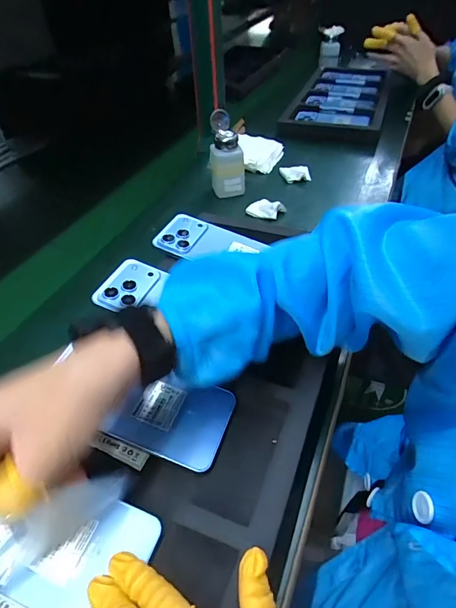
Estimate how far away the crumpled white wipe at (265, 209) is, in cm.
65.3
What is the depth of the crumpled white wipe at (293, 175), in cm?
75.0
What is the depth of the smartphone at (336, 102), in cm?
96.5
